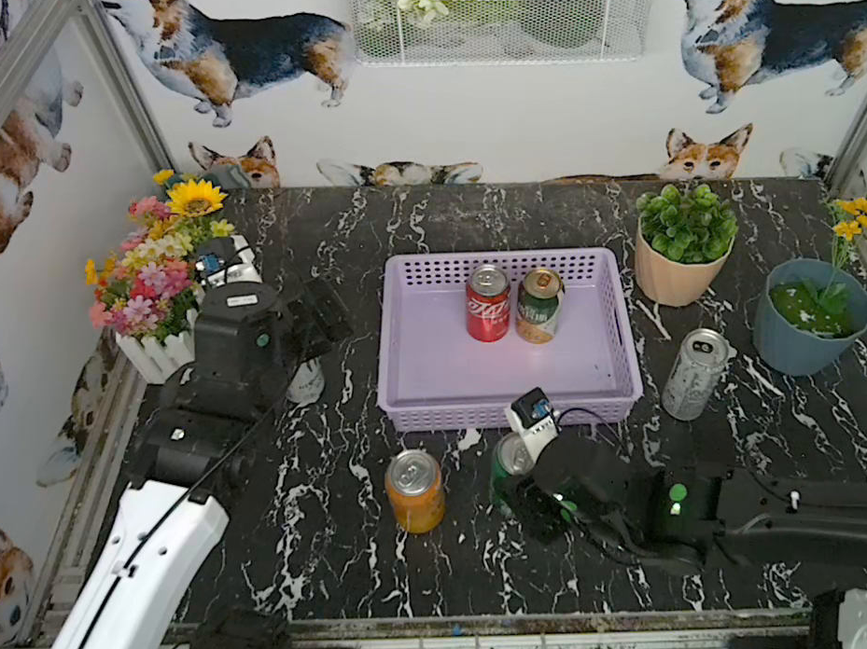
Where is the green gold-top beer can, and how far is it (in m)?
(539, 294), 0.956 m
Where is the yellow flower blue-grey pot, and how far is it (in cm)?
(807, 309), 98.1 cm
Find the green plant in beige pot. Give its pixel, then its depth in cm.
(687, 235), 98.4 cm
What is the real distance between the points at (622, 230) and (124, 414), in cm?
81.5
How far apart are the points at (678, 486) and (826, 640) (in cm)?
24.1
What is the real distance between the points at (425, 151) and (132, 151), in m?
0.48
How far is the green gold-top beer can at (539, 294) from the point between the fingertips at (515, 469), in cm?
24.7
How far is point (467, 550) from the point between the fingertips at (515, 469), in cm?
13.0
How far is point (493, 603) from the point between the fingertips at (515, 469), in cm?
15.9
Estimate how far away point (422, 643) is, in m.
0.78
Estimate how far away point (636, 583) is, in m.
0.82
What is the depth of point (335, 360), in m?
1.02
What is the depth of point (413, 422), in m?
0.92
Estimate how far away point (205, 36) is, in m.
1.04
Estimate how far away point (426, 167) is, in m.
1.25
